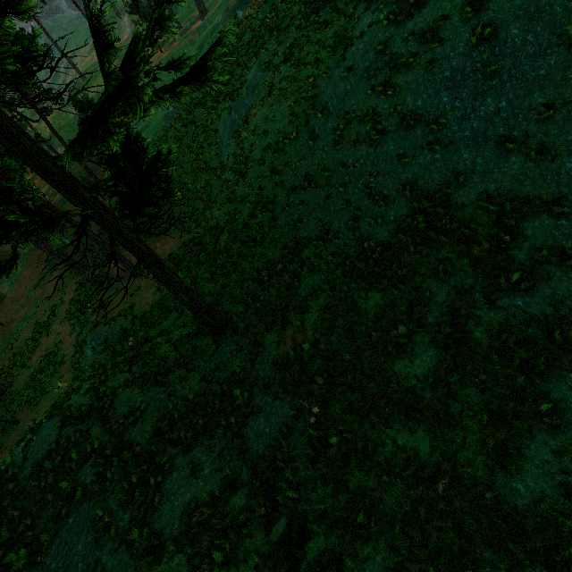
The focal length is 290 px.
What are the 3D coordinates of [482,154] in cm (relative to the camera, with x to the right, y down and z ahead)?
(614, -413, 895)

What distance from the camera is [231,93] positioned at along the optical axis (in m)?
23.7

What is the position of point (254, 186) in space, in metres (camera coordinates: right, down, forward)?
(-1.93, -6.06, 17.39)

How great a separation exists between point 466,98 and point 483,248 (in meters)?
5.08

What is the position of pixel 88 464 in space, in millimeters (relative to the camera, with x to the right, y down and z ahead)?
(-6132, 5548, 8898)

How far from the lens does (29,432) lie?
12.1m

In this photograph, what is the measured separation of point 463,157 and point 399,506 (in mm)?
9902

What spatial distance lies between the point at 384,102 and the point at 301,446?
12291 mm

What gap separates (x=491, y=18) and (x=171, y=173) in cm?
1197

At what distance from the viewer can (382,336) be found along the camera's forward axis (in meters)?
8.19

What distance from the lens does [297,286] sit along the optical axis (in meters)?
12.3

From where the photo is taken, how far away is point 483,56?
8805 millimetres

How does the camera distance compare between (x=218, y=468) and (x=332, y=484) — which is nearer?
(x=332, y=484)

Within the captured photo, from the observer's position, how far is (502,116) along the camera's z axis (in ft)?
28.3

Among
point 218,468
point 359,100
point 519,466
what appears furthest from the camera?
point 359,100

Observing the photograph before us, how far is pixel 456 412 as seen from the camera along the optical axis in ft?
20.5

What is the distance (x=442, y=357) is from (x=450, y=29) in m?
10.7

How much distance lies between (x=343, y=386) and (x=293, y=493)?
2.74m

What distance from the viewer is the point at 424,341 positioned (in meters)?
7.54

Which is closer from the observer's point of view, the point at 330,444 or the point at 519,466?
the point at 519,466

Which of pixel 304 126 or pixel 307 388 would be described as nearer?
pixel 307 388

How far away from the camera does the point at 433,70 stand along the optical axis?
9.77 m

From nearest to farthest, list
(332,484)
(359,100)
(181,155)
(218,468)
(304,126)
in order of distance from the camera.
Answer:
(332,484) → (218,468) → (359,100) → (304,126) → (181,155)
